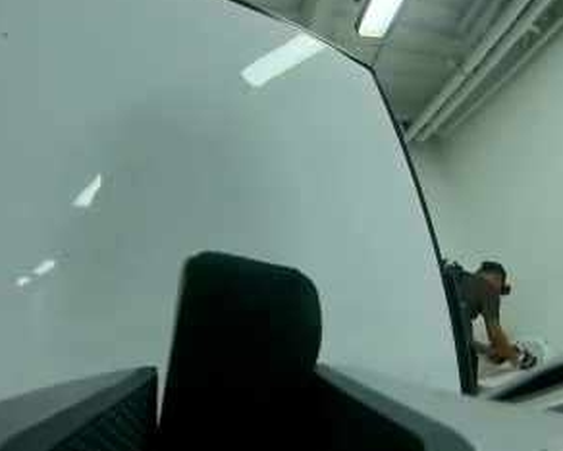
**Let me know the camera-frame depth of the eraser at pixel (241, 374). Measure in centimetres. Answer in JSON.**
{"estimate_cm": 8.2}

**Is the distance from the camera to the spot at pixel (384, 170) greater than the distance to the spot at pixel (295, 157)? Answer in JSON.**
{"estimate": true}

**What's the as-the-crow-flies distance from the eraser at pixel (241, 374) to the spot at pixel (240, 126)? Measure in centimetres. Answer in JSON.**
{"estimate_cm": 31.8}

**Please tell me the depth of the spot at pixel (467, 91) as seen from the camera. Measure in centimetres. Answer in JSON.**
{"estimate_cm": 182.3}

